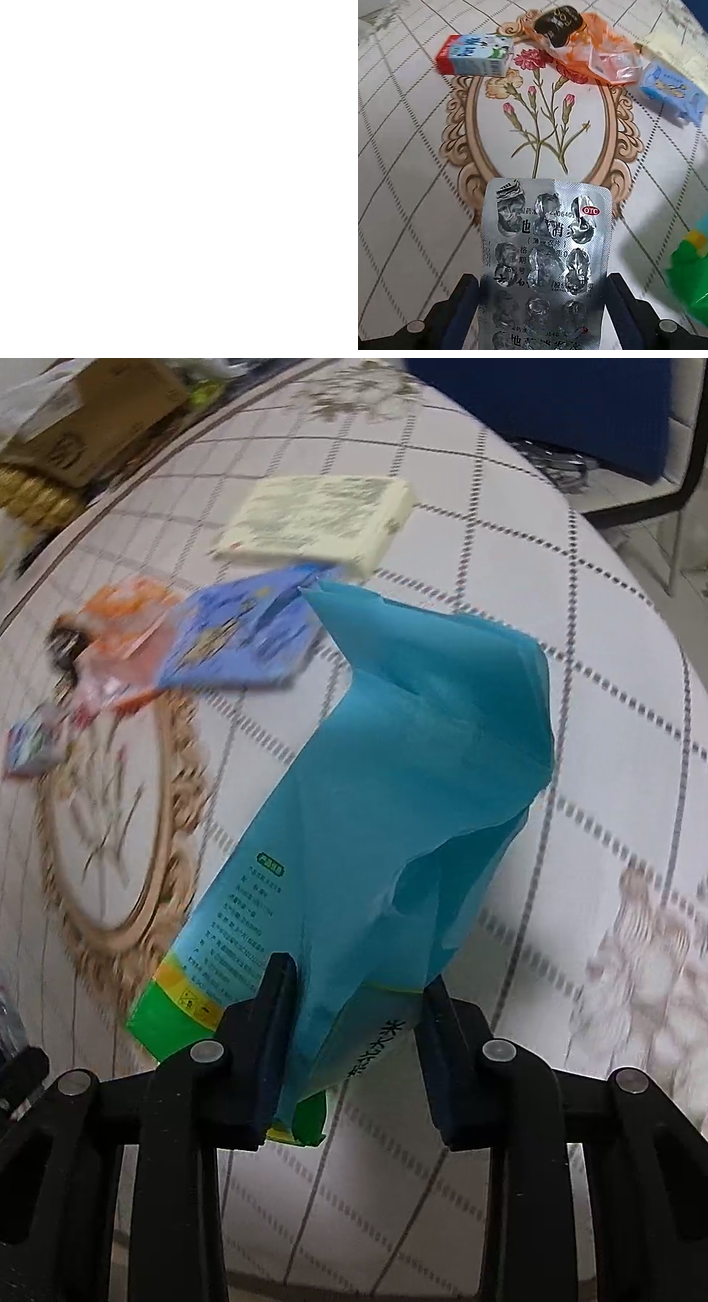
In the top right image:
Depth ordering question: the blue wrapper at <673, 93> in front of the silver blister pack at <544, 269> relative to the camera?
no

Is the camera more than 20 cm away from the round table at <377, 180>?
yes

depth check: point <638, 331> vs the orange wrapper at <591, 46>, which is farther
The orange wrapper at <591, 46> sits farther back.

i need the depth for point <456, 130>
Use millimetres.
It's 256 mm away.

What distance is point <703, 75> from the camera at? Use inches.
Around 12.1 in.

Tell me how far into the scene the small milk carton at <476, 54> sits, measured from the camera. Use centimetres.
Looks like 26.9 cm.

